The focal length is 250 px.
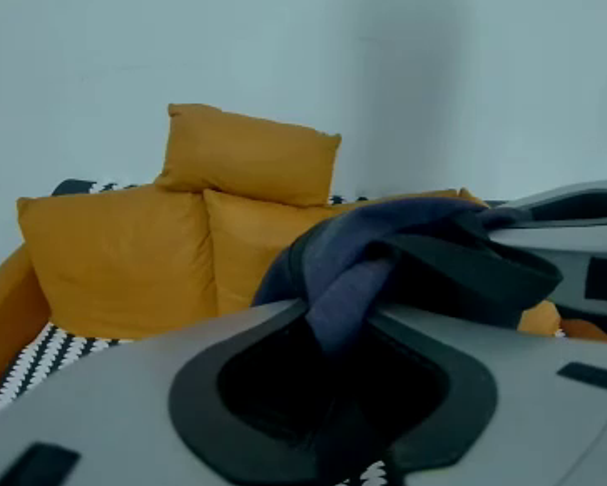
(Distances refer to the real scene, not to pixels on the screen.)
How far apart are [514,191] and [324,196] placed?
0.570 meters

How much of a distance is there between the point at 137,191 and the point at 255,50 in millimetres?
376

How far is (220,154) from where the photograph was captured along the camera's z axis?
1.371ft

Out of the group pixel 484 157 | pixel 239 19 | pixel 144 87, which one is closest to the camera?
pixel 239 19

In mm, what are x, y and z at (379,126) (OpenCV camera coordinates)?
(168, -252, 494)

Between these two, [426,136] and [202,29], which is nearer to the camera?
[202,29]

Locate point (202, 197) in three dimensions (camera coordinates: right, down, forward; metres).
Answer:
(-0.193, -0.080, 0.458)

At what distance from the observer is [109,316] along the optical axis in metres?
0.502

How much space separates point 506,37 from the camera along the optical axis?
0.340 metres

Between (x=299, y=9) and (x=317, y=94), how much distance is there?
0.178 meters

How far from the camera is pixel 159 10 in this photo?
0.330 meters

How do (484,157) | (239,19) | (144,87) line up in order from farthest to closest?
(484,157) → (144,87) → (239,19)

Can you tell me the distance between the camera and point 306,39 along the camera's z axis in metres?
0.385

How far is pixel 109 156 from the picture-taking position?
52.9 centimetres

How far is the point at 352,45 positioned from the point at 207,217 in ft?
1.466

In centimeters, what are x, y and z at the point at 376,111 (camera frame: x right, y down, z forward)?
(15.7, -27.9, 47.5)

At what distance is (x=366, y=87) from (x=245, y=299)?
48.2cm

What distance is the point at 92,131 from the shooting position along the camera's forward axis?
19.11 inches

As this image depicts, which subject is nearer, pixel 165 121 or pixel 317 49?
pixel 317 49

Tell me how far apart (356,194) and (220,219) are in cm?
32.3

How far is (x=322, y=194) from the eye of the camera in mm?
491

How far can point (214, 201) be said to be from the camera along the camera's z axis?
16.89 inches
